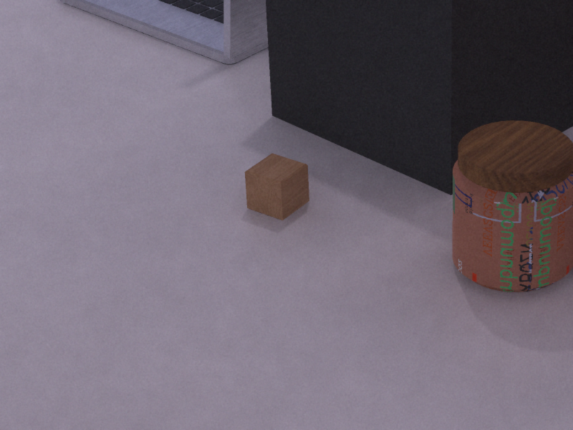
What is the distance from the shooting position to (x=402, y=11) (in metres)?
1.259

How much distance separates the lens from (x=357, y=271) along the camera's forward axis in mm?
1214

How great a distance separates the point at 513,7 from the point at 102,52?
439mm

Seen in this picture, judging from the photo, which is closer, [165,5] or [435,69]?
[435,69]

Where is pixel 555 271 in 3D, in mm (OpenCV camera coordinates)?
(187, 39, 1175)

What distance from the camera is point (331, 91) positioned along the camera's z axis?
135.7cm

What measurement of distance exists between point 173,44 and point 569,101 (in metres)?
0.387

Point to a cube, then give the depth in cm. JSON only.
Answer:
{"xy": [277, 186], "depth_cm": 126.5}

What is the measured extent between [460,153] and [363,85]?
0.183 metres

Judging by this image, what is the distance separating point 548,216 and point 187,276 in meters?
0.262

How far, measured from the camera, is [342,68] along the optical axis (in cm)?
133.6

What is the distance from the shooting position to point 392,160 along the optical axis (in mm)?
1334

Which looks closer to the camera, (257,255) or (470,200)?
(470,200)

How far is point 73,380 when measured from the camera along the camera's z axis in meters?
1.117

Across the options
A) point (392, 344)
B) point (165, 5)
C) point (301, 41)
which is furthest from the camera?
point (165, 5)

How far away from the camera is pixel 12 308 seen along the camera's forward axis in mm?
1194

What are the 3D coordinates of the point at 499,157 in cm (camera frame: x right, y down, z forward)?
(14.5, -3.9, 115.3)

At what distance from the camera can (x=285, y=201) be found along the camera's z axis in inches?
50.12
